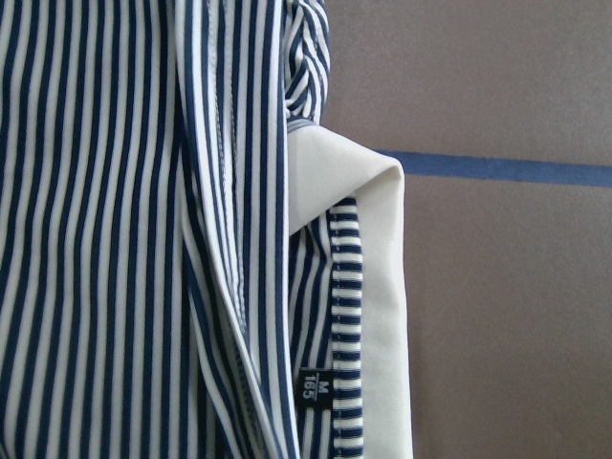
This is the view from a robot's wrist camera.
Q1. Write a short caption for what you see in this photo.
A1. Striped garment lying on a plain surface

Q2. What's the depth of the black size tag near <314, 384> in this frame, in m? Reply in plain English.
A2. Approximately 0.162 meters.

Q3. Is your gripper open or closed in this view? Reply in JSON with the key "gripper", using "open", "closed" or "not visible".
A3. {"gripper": "not visible"}

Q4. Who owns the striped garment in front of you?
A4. I can't tell from the photo who owns the striped garment.

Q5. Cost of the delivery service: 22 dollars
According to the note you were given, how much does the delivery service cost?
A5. The delivery service costs 22 dollars.

